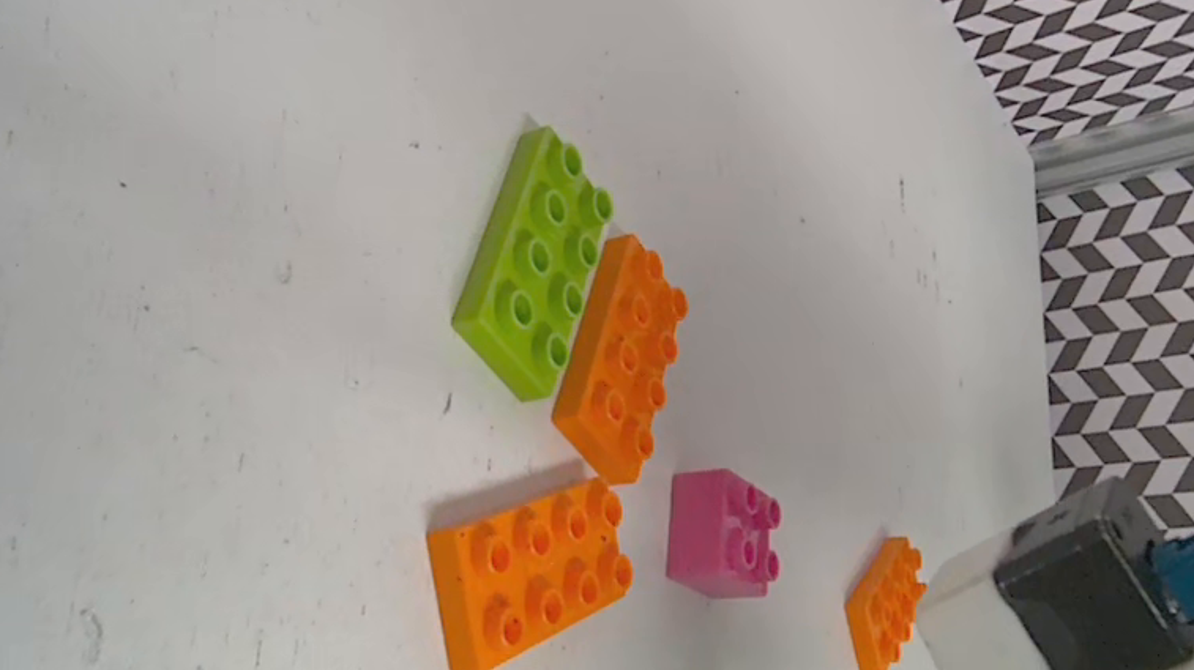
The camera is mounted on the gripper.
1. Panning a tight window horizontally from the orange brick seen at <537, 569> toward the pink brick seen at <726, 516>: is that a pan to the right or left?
right
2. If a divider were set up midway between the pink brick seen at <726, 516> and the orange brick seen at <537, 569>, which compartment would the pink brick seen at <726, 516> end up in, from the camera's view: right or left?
right
